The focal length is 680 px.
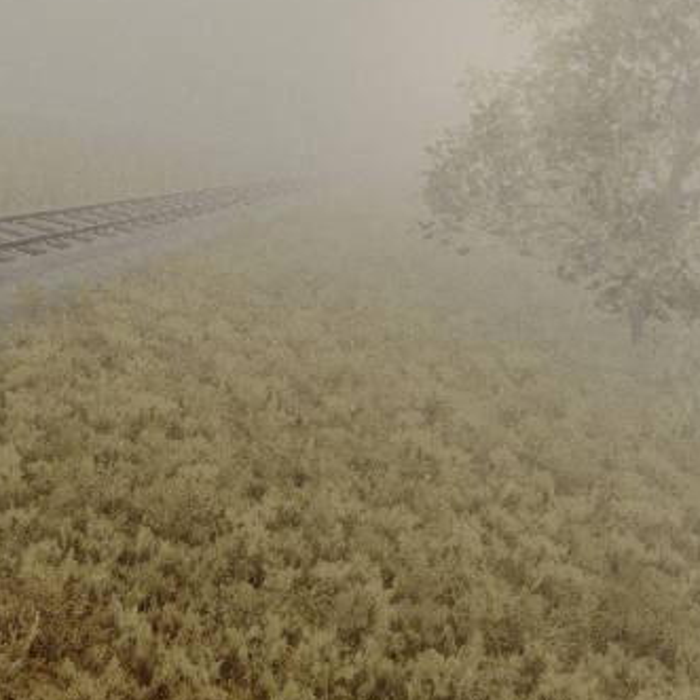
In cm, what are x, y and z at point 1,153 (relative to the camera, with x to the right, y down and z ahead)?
(-1616, -907, 2856)

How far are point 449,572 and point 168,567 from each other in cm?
303

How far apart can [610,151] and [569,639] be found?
11.4m

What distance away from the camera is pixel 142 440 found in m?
8.42

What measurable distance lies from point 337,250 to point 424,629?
682 inches

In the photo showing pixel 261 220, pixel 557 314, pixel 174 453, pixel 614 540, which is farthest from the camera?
pixel 261 220

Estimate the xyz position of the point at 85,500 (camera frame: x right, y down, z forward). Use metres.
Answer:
(-2.87, 1.61, 7.18)

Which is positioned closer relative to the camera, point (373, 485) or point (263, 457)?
point (263, 457)

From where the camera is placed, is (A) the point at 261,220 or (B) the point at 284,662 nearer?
(B) the point at 284,662

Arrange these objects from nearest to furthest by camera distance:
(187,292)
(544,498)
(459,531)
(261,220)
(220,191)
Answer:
1. (459,531)
2. (544,498)
3. (187,292)
4. (261,220)
5. (220,191)

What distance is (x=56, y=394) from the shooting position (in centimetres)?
884

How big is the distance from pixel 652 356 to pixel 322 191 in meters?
26.8

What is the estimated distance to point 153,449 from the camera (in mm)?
8589

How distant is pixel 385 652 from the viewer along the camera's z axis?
6.82 m

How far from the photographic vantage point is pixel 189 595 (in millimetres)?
6336

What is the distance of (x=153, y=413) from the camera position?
9074 millimetres

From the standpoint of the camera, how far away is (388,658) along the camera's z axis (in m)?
6.63

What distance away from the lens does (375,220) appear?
111 feet

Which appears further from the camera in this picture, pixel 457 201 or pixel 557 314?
pixel 557 314

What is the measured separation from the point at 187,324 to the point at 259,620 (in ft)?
23.1

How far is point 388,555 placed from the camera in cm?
763
